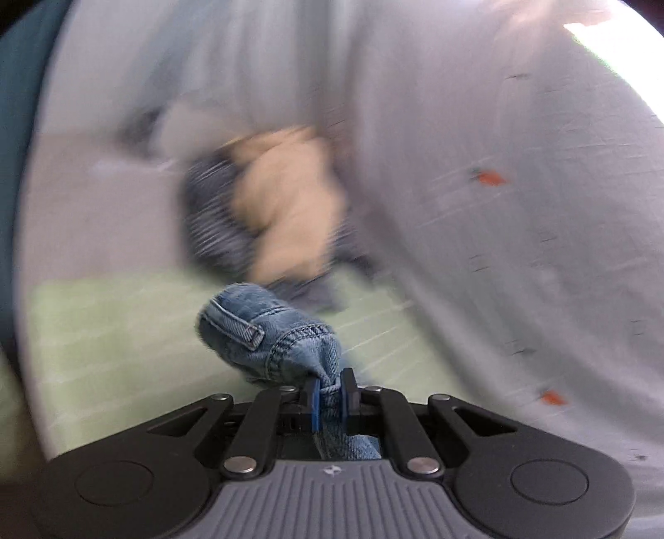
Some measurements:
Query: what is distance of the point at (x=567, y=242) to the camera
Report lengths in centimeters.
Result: 40.8 centimeters
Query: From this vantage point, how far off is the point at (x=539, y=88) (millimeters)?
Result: 354 millimeters
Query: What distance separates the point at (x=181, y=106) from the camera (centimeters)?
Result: 34.3 centimeters
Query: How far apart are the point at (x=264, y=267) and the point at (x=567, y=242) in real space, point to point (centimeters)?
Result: 48.8 centimeters
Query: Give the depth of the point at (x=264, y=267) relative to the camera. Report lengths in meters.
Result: 0.345 meters
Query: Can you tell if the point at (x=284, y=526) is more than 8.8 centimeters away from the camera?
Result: Nope
